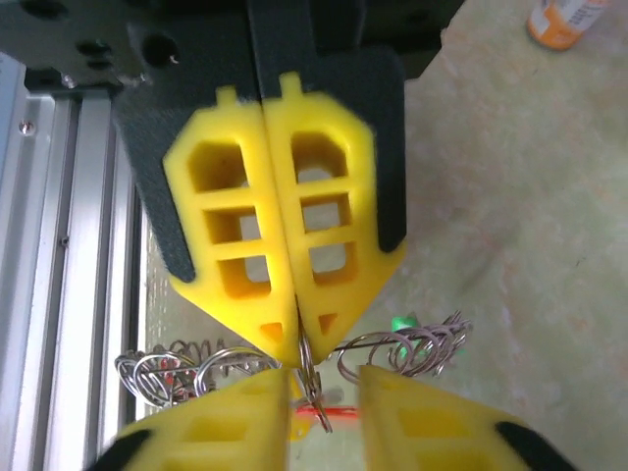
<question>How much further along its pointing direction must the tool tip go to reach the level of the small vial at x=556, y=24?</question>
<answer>~33.4 cm</answer>
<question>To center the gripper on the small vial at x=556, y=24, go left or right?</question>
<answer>right</answer>
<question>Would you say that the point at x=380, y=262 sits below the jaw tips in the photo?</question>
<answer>no</answer>
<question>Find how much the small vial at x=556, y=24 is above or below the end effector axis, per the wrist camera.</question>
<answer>10.4 cm up</answer>
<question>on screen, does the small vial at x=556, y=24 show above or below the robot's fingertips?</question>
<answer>above</answer>
